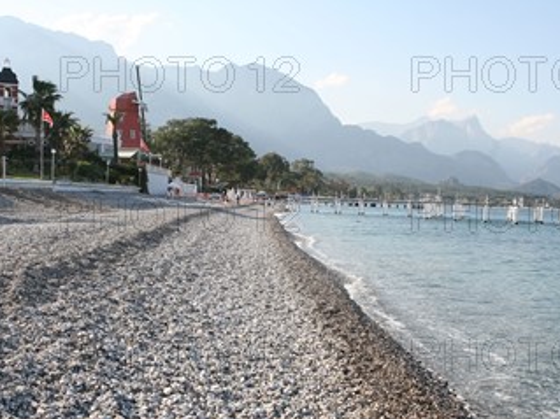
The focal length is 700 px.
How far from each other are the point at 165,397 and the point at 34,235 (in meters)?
14.2

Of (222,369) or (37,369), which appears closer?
(37,369)

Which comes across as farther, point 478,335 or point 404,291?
point 404,291

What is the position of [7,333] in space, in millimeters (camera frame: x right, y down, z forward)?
(-3909, 1787, 9763)

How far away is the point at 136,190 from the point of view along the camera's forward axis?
6989cm

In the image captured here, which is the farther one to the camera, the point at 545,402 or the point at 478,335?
the point at 478,335

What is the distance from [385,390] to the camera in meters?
10.5

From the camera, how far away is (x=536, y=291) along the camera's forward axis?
92.4ft

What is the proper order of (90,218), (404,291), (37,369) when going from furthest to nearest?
(90,218) → (404,291) → (37,369)

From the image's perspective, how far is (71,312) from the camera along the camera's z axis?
11865 millimetres

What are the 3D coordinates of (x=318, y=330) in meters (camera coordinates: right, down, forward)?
(0.80, 2.53, 14.57)

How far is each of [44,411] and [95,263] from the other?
424 inches

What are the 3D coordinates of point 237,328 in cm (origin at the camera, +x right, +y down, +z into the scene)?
(-83, 235, 1366)

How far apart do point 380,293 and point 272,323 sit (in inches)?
366

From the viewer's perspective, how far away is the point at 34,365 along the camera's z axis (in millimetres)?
8633

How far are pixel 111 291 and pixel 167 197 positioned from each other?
62.5 metres

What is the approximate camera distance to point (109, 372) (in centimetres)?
911

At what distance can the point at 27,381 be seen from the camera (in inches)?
317

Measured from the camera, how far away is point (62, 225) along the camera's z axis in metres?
26.7

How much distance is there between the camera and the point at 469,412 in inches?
407

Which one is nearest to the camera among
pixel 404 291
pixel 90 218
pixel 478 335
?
pixel 478 335

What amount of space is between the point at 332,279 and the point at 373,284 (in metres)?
1.77

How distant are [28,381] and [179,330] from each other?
4678 millimetres
